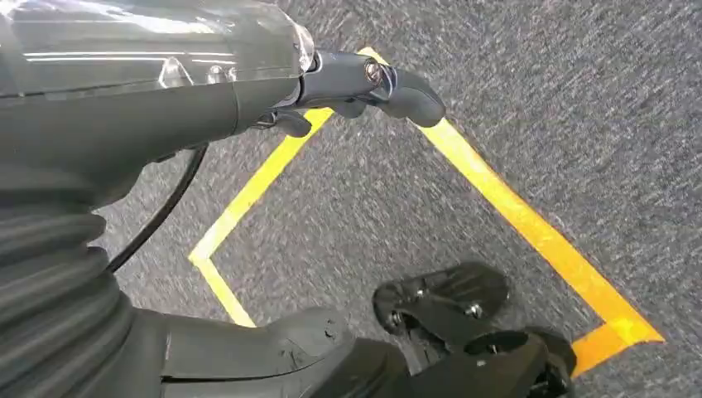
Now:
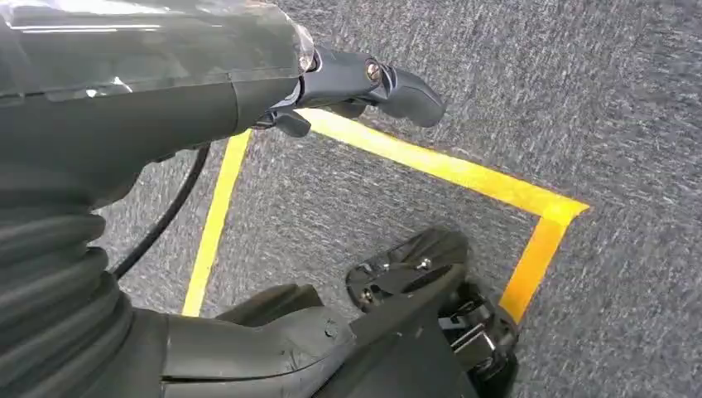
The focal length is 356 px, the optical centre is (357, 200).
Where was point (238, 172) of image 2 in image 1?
[284, 169]
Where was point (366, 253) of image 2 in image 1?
[407, 269]
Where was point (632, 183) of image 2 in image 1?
out of view
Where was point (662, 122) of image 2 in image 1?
out of view
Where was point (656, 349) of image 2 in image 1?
out of view
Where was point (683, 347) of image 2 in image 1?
out of view
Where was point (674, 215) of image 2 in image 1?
out of view
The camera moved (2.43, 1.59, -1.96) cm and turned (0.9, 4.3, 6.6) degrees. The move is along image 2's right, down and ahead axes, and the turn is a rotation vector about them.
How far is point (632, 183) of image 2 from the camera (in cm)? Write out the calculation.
In image 1: out of view, so can't triangulate
Depth: about 31.0 cm
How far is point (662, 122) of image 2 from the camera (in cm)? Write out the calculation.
In image 1: out of view, so can't triangulate
Depth: about 29.9 cm
